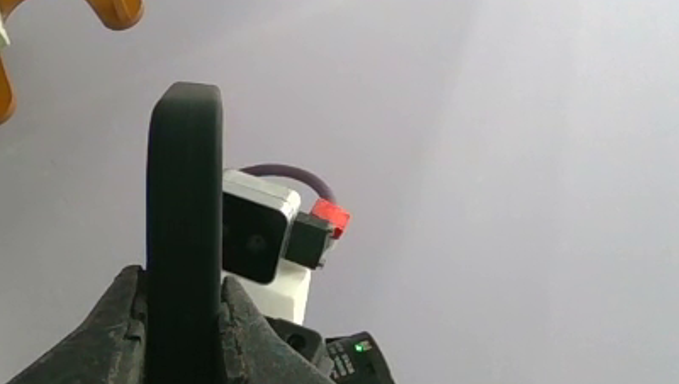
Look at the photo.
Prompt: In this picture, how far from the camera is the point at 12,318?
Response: about 75.6 centimetres

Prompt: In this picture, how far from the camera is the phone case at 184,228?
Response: about 11.4 centimetres

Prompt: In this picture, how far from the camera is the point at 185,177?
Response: about 11.5 centimetres

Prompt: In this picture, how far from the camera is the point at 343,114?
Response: about 83.2 centimetres

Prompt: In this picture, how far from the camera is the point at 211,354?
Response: about 11.5 centimetres

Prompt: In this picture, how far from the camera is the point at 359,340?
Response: about 40.2 centimetres

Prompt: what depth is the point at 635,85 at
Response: about 87.1 centimetres

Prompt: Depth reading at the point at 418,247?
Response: about 82.3 centimetres

